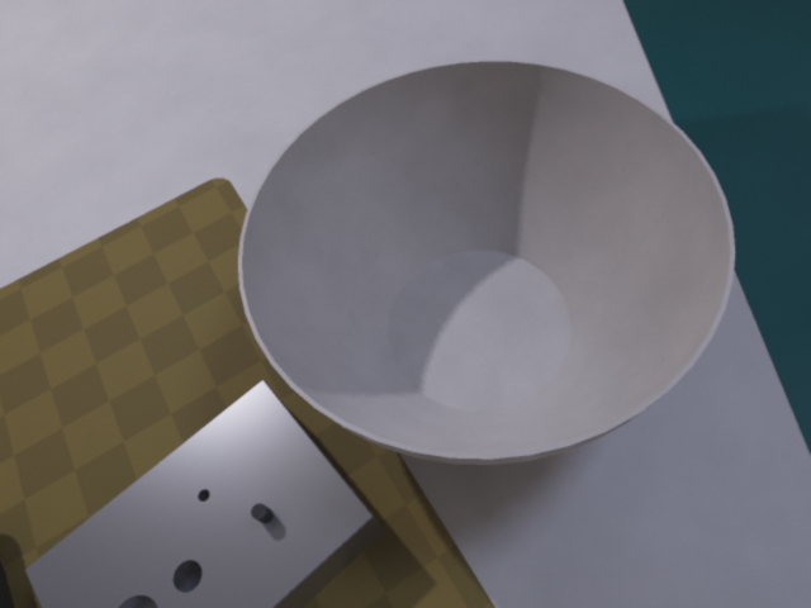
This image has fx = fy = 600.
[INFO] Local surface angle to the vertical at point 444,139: 25°
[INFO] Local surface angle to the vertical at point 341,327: 36°
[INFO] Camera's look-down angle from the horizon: 59°
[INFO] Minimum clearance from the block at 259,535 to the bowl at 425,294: 27 mm
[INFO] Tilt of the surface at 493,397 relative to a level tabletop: 0°
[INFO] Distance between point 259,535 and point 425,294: 162 mm
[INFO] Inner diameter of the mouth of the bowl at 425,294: 207 mm
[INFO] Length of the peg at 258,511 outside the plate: 10 mm
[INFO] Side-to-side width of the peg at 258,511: 7 mm
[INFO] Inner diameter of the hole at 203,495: 6 mm
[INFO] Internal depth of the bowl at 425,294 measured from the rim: 98 mm
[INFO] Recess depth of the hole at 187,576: 17 mm
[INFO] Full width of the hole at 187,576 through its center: 13 mm
